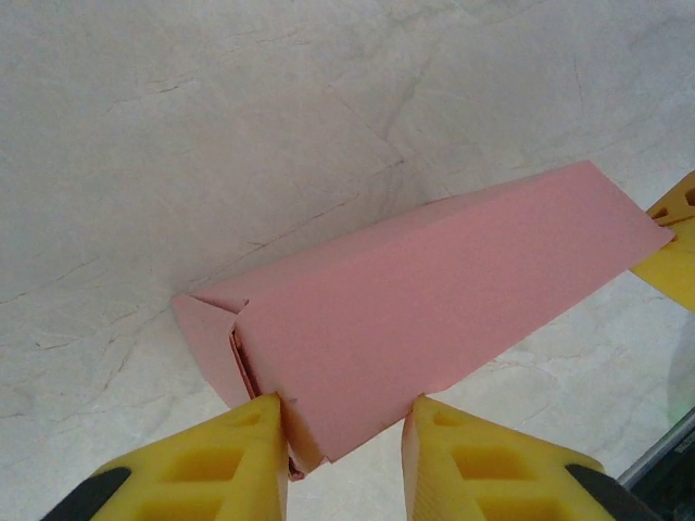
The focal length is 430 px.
The estimated depth of point (x=382, y=472) from the camera is 0.23 m.
The direct distance between point (x=251, y=159) and point (x=206, y=159) works out to 0.02 m.
Point (x=203, y=61) appears at a camera distance of 0.19 m.
Between point (x=206, y=159) and point (x=462, y=99), the one that comes first in depth is point (x=206, y=159).
The depth of point (x=467, y=21) is 0.27 m.
The depth of point (x=351, y=141) is 0.23 m.
